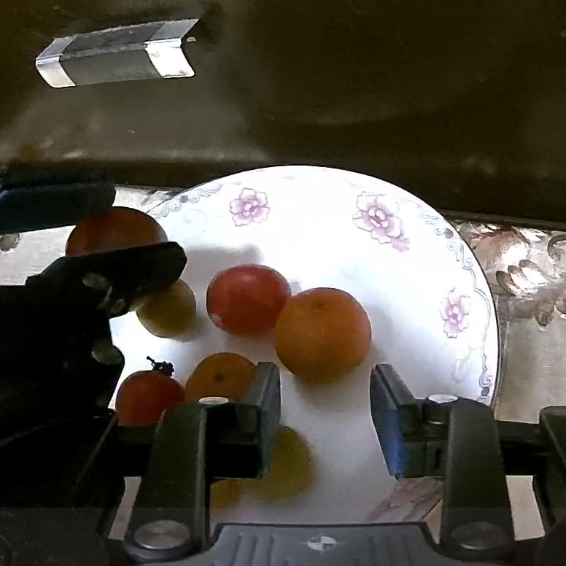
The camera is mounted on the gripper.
Which way, up or down in the image, would the white floral plate at (x=343, y=230) have to slide to end up at the tan round fruit at (x=323, y=329)? down
Assess: is the tan round fruit at (x=323, y=329) narrow enough for a finger spread of 0.02 m? Return a boolean. false
